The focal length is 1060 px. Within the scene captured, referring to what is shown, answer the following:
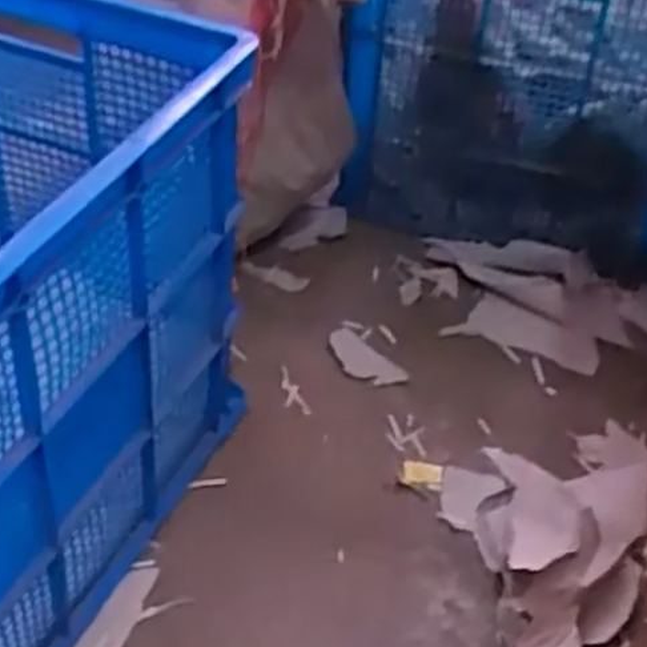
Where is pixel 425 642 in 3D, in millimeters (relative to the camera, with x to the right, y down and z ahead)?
(109, 340, 1135)

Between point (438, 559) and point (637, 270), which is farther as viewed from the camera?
point (637, 270)

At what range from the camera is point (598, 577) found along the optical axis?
113.8 cm

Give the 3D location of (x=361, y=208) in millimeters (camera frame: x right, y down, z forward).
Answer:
(60, -182, 1674)

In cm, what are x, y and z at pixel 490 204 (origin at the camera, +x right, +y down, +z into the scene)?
(25.7, -18.3, 162.7)

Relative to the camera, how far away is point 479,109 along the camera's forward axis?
1.552 meters

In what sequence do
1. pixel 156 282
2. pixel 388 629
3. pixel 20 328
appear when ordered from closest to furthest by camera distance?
pixel 20 328 → pixel 156 282 → pixel 388 629

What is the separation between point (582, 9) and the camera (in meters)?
1.422

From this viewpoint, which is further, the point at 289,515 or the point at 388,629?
the point at 289,515

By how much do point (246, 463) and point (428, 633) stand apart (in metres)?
0.316

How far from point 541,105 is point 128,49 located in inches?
26.66

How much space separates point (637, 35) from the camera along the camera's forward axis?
4.696 feet

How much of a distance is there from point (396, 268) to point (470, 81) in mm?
294

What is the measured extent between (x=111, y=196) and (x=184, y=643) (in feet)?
1.654

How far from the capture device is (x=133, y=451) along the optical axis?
3.624 feet

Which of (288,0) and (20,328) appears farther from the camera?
(288,0)

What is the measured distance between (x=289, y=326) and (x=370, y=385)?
16.1 centimetres

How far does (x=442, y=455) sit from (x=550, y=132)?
1.753ft

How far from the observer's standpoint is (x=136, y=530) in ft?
3.821

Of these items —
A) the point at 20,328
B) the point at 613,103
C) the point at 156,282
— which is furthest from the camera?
the point at 613,103

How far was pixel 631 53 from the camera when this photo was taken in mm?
1447

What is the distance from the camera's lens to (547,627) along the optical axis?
108.4 centimetres

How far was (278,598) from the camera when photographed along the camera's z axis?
3.834 feet
